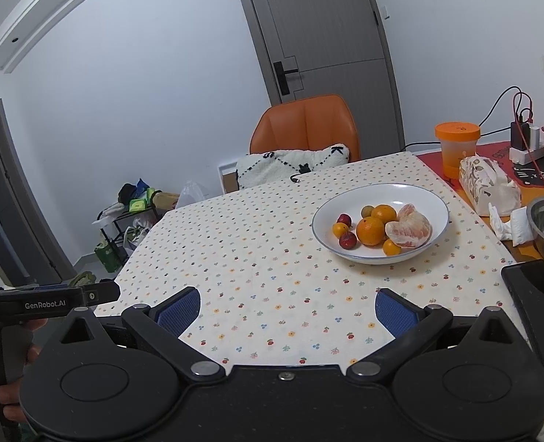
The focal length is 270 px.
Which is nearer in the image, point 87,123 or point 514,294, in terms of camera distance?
point 514,294

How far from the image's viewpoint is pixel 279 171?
1033mm

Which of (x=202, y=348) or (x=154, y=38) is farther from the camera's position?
(x=154, y=38)

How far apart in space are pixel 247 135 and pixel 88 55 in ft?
5.03

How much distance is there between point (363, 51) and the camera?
150.4cm

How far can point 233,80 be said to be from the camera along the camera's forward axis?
1657 mm

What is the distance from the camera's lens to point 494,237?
0.955ft

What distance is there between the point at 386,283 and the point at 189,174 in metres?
1.88

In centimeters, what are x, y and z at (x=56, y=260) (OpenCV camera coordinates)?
(-224.5, 40.0, 217.8)

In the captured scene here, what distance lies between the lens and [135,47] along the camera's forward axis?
1.52 m

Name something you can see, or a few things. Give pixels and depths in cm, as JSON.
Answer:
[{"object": "white bowl", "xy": [352, 198], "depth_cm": 45.6}, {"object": "peeled citrus", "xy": [411, 227], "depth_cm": 32.1}]

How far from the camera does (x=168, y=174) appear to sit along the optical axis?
1.98m

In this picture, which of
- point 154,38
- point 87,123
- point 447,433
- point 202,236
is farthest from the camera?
point 87,123

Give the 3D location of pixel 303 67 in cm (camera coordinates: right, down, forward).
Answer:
(19.3, -100.1, 158.7)

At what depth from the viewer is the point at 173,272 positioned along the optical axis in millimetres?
470

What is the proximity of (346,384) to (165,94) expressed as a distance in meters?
2.05

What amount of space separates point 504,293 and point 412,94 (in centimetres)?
156.3

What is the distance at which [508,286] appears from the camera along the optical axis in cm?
21.8
